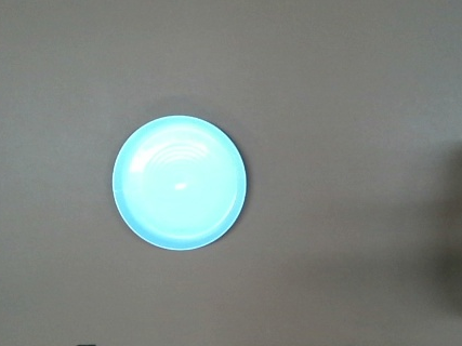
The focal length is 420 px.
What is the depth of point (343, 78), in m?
0.579
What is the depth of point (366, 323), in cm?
61.0
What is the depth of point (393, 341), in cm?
61.1
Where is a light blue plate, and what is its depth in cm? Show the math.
Pixel: (177, 174)
Opposite edges: (113, 182), (246, 182)
Size in the image = 246 - 113 = 133 px
Real size ≈ 18.6 cm
Depth = focal length × real size / size in the image = 420 × 18.6 / 133 = 58.7 cm
